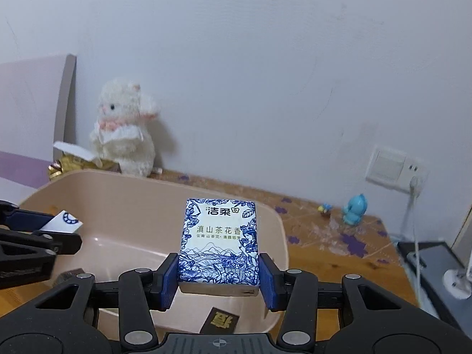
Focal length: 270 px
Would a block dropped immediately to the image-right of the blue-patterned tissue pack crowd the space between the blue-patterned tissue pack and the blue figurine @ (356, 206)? yes
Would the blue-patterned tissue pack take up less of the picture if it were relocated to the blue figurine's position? yes
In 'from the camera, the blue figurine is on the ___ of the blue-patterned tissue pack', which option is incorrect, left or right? left
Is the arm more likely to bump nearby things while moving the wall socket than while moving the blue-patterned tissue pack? yes
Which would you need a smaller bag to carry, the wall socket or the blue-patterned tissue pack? the blue-patterned tissue pack
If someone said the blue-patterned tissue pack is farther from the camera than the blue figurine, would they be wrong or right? wrong
